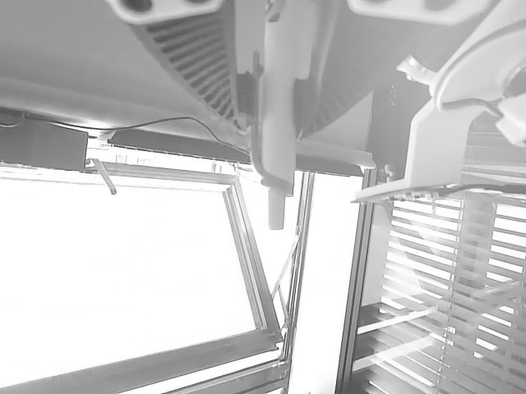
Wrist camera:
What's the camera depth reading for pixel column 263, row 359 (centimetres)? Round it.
About 80 centimeters.
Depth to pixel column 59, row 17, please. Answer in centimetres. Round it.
About 40 centimeters.
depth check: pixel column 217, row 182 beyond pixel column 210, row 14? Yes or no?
Yes.
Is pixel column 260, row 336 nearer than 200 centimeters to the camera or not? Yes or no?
Yes.
